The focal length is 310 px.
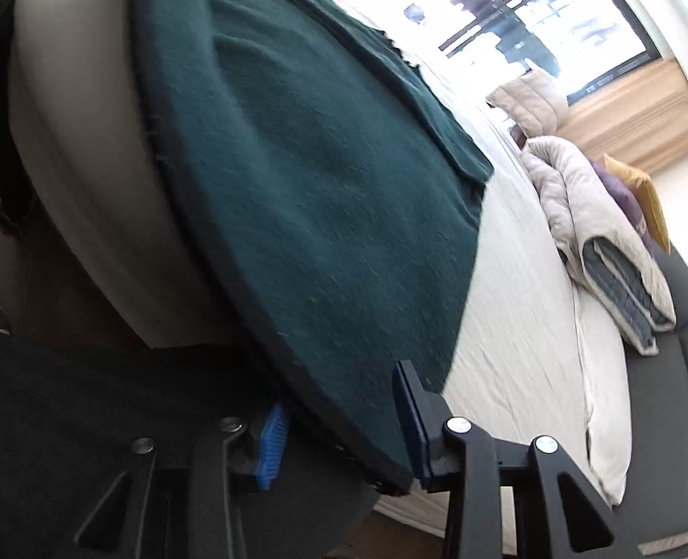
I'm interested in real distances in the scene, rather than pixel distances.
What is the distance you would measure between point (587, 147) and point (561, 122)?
0.30 m

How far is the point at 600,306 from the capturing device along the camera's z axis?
0.77 m

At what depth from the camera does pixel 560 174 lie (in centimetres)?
98.6

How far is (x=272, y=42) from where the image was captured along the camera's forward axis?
0.18m

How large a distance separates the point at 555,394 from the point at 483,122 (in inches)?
30.30

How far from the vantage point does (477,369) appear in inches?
7.86

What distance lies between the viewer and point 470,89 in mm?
1046

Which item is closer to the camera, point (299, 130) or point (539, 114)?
point (299, 130)

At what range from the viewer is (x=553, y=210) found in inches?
34.47

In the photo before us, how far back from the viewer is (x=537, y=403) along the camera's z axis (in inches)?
10.45

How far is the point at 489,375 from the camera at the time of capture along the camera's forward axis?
0.21 metres

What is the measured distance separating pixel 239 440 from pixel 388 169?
0.631 feet

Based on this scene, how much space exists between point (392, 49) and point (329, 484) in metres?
0.55

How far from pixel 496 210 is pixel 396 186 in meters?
0.28

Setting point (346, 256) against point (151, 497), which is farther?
point (346, 256)

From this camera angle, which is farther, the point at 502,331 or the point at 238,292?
the point at 502,331

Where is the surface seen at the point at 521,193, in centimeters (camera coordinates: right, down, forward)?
(45.6, -22.6, 66.8)

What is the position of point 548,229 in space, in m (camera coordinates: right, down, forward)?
(0.641, -0.163, 0.795)

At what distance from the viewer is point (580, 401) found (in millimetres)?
452

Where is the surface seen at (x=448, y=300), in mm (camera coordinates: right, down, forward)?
(68, 13, 191)

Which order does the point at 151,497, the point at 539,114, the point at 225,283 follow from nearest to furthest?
the point at 151,497 < the point at 225,283 < the point at 539,114

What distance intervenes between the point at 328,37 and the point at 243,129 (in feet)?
0.80

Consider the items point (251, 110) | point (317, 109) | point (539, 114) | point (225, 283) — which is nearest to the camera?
point (225, 283)
